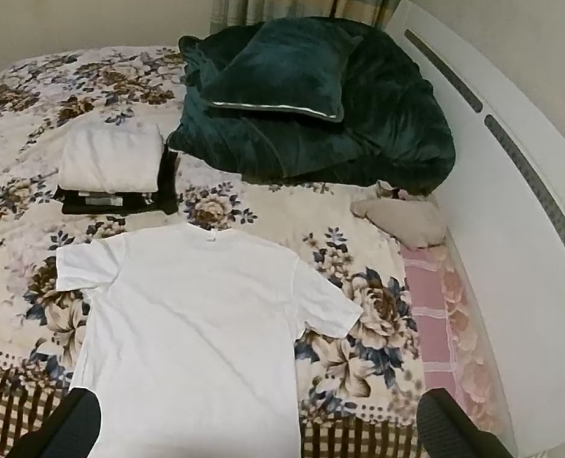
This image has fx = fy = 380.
[request] Distance of the spot at pixel (466, 306) from the lens in centimetres?
[reply] 80.0
[request] between the spot at pixel (494, 232) and the spot at pixel (351, 123) which is further from camera
[reply] spot at pixel (351, 123)
[request] How far away does the spot at pixel (76, 223) sit from the point where this was shot in centimetres?
[reply] 80.3
[request] Which of these two is further from the camera: the spot at pixel (268, 218), the spot at pixel (356, 16)?
[reply] spot at pixel (356, 16)
[request] At what distance from the camera does the spot at pixel (148, 37) appear in centimetres?
[reply] 163.1
